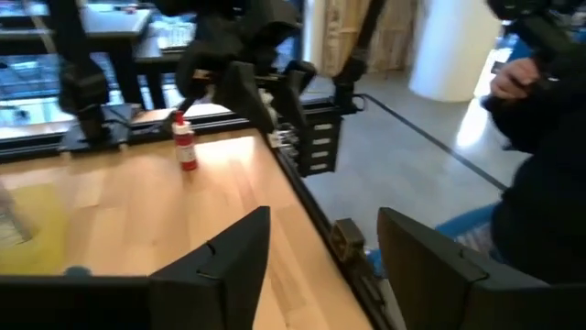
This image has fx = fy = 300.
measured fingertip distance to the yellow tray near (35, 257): 44.4 centimetres
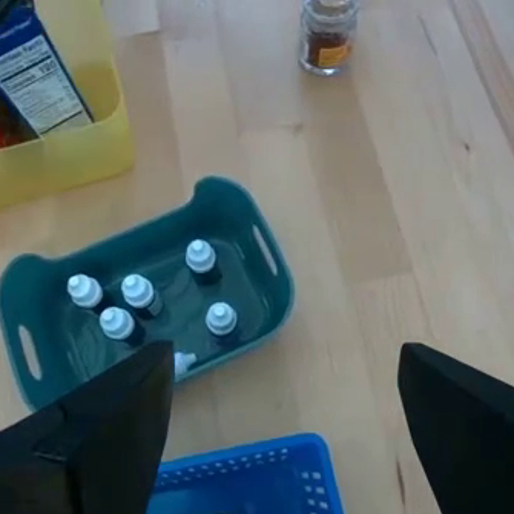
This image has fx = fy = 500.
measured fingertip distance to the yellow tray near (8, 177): 28.5 centimetres
